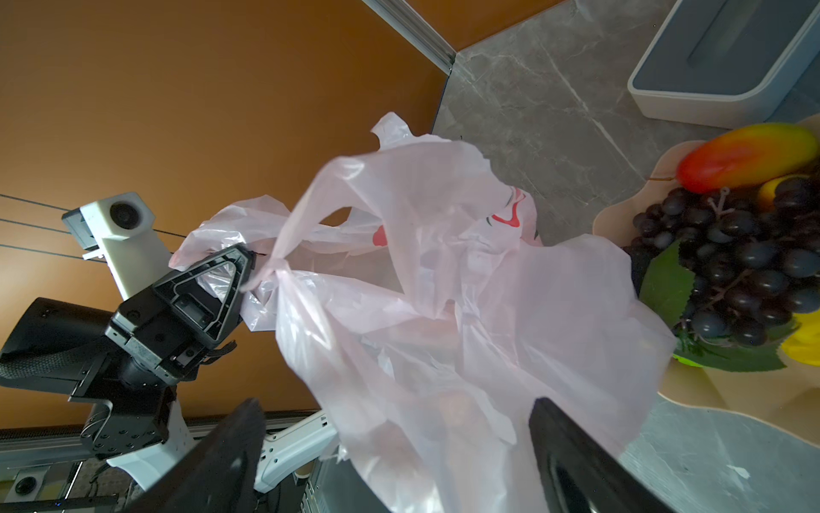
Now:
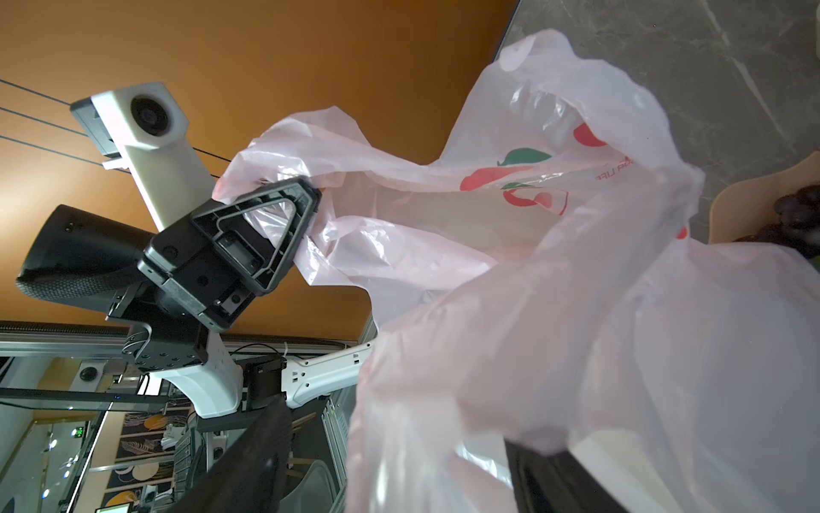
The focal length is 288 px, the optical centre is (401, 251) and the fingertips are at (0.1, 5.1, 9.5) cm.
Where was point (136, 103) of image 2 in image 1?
[114, 207]
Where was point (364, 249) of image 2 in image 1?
[295, 296]
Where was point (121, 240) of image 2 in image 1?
[90, 320]
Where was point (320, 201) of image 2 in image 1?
[255, 260]
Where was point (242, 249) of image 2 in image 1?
[195, 308]
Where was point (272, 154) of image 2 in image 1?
[217, 230]
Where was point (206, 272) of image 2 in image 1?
[163, 330]
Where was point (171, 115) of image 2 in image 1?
[141, 213]
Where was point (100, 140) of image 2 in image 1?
[82, 237]
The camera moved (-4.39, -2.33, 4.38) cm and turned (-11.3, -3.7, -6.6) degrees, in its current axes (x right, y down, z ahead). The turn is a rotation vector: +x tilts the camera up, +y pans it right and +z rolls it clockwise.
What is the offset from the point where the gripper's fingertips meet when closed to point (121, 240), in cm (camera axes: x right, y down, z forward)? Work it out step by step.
In image 1: (90, 320)
Lens distortion: small, but non-square pixels can throw off triangulation
Depth by eye ~ 22.4 cm
Right of the camera = (x - centre x) * depth / focal length = (121 - 401) * 22.4 / 288 = -21.8 cm
Down from the camera = (y - centre y) * depth / focal length = (240 - 251) * 22.4 / 288 = -0.9 cm
From the fingertips = (right, down, depth) - fingertips = (-21.8, -0.9, 22.4) - (0.1, 5.1, 9.5) = (-21.9, -6.0, 12.9) cm
Between the fingers? no
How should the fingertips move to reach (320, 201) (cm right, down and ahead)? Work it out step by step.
In image 1: (255, 260)
Lens distortion: small
Corrected for the turn = (255, 260) rotated by (11.3, 3.7, 6.6) degrees = (278, 188)
Disparity in x = 278 - 320 = -42 px
Pixels from centre = 278 - 401 = -123 px
Depth = (focal length * move right - pixels from centre * move ahead) / disparity = (288 * (-4.39) - (-123) * 4.38) / (-42) = (-1264.32 - (-538.74)) / (-42) = -725.58 / (-42) = 17.3 cm
Right of the camera ~ -4.9 cm
Down from the camera ~ -2.8 cm
From the fingertips = (right, down, depth) - fingertips = (-4.9, -2.8, 17.3) - (0.1, 5.1, 9.5) = (-5.0, -7.9, 7.8) cm
Between the fingers? no
